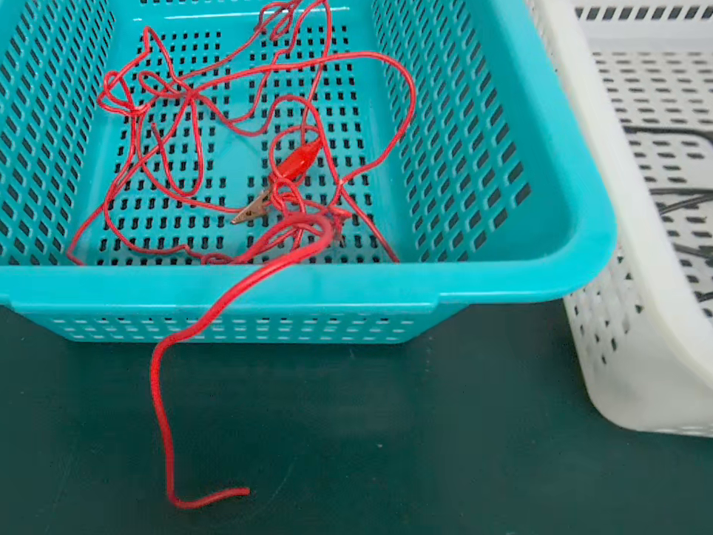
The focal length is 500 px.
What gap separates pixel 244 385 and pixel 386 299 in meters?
0.117

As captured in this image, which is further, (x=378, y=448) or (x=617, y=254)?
(x=378, y=448)

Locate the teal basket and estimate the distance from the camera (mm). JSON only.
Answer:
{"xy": [203, 289], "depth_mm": 154}

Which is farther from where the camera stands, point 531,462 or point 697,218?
point 697,218

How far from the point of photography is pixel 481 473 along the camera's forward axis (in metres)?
0.245

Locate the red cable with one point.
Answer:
(163, 425)

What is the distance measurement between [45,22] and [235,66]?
0.142m

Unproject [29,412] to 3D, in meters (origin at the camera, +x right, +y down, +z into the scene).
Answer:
(-0.166, 0.069, 0.218)

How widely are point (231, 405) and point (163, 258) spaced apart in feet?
0.310

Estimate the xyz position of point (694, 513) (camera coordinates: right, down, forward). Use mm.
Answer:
(137, 100, 253)

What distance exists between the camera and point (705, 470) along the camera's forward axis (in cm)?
26.5

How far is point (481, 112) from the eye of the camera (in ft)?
0.834

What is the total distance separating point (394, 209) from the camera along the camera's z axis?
0.317m

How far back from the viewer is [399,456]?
0.242 m

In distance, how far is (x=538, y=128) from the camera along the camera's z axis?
216 millimetres

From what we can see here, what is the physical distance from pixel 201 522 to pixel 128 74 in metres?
0.313

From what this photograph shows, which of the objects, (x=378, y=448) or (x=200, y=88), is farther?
(x=200, y=88)

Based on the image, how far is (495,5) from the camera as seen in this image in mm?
257

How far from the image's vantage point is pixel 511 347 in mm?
284
